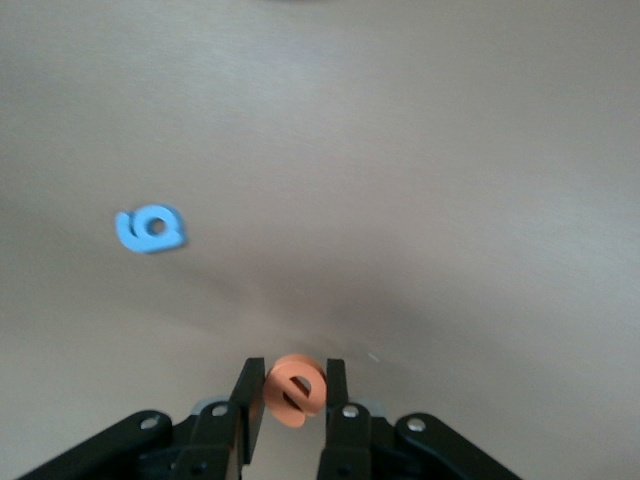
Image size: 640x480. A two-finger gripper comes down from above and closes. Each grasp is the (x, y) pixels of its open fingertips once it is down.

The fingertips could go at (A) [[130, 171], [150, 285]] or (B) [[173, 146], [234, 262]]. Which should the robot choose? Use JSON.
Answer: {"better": "A", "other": "misses"}

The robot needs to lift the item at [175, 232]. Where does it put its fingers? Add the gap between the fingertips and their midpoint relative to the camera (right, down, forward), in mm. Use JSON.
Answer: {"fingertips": [[141, 187], [164, 267]], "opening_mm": 45, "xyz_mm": [-93, -7, 213]}

